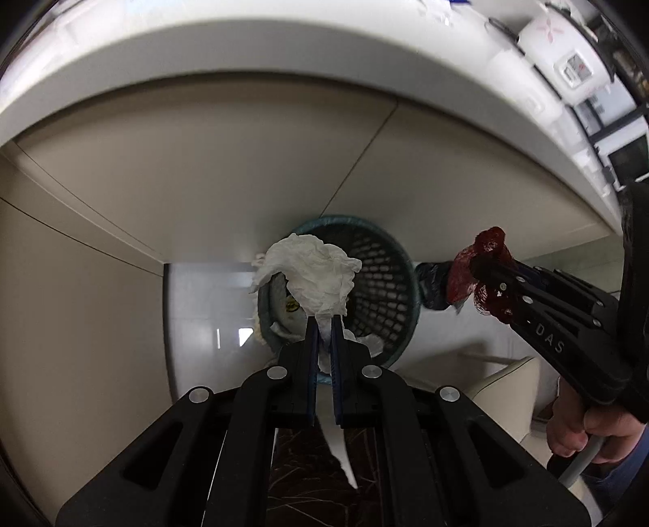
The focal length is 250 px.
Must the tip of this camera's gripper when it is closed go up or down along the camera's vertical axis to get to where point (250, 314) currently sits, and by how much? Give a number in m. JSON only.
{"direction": "down", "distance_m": 0.130}

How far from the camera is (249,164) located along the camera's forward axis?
242mm

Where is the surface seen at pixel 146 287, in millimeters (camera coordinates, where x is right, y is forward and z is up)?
(-478, 556, -57)

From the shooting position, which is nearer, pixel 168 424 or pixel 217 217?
pixel 168 424

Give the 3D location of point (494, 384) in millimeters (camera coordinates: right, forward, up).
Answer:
(483, 520, -330)

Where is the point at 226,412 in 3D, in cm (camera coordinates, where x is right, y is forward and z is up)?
(-2.9, 6.2, -4.4)

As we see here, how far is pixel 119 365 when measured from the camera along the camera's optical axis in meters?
0.376

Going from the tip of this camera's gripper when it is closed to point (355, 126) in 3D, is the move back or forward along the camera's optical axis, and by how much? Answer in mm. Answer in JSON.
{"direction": "forward", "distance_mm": 62}

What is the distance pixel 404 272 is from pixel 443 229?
0.165m

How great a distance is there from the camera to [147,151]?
180 mm

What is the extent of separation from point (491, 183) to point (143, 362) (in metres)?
0.824

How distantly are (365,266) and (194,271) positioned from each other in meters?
0.596

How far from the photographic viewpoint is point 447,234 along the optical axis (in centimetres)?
54.2

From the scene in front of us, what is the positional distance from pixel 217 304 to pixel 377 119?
0.782 metres

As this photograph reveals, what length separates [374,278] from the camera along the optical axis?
0.525 metres

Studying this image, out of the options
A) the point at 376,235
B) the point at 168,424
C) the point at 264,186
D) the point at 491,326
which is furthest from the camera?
the point at 491,326

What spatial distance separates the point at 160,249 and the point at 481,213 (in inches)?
28.15

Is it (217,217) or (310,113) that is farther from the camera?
(217,217)

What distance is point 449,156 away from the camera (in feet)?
0.757

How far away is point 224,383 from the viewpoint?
30.20 inches

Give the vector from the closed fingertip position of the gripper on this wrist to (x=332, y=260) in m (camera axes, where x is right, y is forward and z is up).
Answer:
(0.005, -0.002, 0.038)

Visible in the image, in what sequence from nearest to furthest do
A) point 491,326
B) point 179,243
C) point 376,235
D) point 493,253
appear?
point 493,253 < point 376,235 < point 179,243 < point 491,326

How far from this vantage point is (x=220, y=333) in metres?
0.788

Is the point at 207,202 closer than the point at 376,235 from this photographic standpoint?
Yes

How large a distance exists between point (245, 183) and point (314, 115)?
0.139 m

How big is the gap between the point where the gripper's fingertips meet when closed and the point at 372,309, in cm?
42.9

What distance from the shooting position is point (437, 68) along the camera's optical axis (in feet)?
0.339
